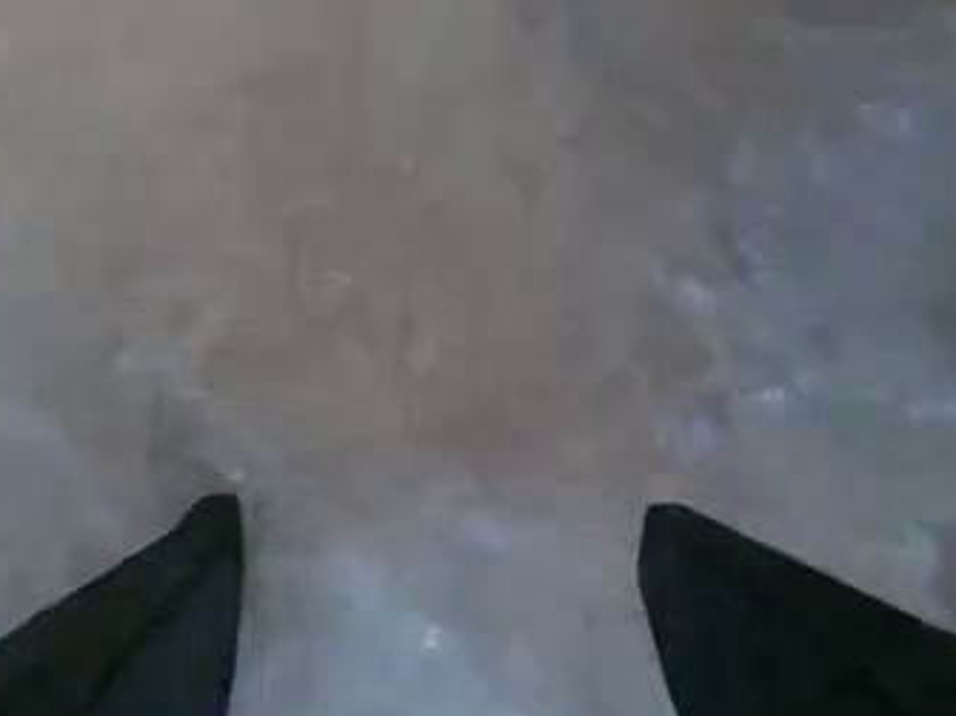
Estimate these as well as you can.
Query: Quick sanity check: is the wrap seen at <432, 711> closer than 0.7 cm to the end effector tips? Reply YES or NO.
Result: NO
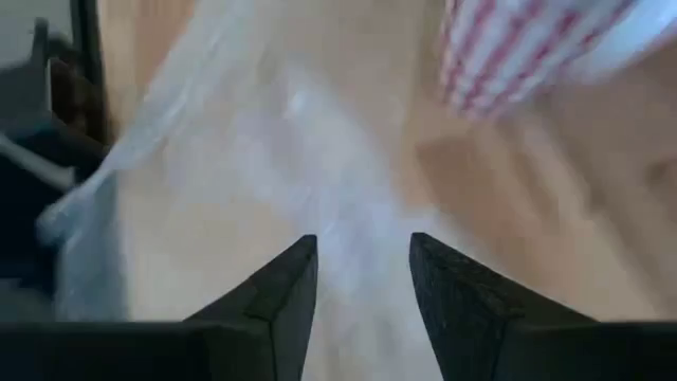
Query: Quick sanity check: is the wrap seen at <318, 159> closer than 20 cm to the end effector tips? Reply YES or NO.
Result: YES
